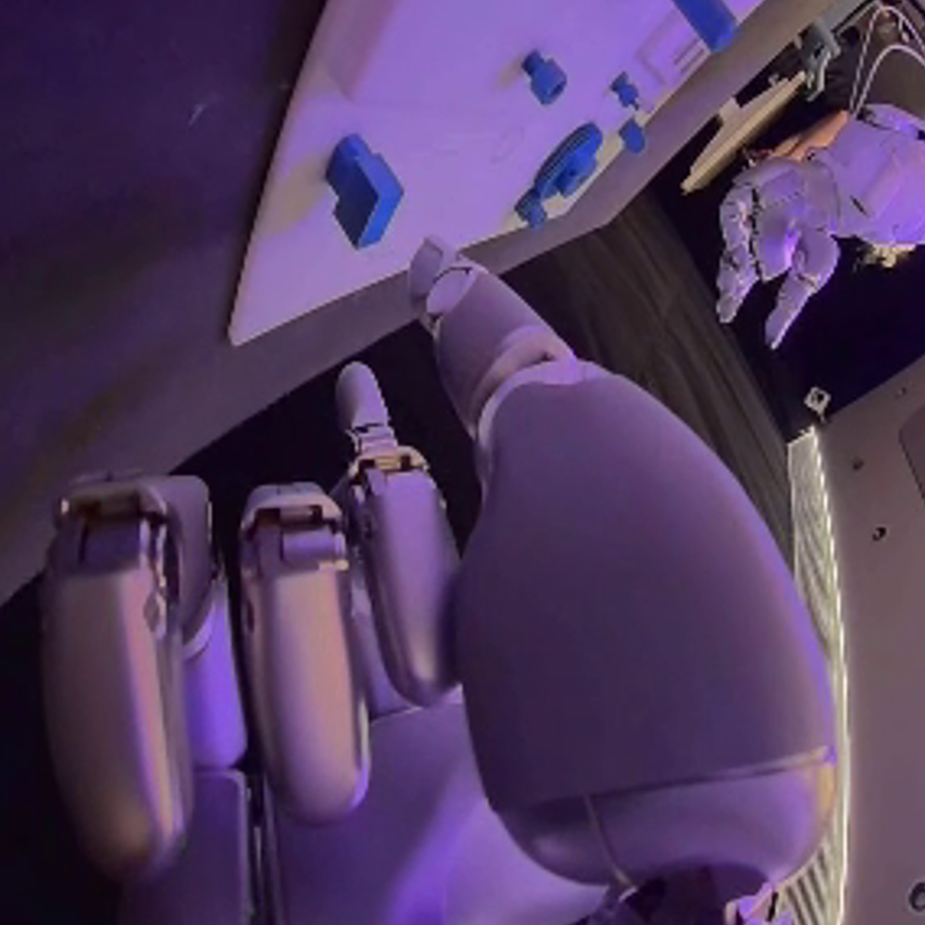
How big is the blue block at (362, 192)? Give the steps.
Actual span ≈ 2.9 cm
Opposite edges: (335, 151), (386, 227)
Span in pixels = √((386 - 335)² + (227 - 151)²) = 92 px
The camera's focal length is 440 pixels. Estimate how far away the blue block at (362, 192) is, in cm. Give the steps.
Depth = focal length · actual span / span in pixels = 440 · 2.9 / 92 = 13.9 cm
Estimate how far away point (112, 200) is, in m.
0.082
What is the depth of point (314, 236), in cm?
17.0
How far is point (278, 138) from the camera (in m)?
0.115
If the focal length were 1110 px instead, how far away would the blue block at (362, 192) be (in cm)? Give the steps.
Depth = focal length · actual span / span in pixels = 1110 · 2.9 / 92 = 35.0 cm
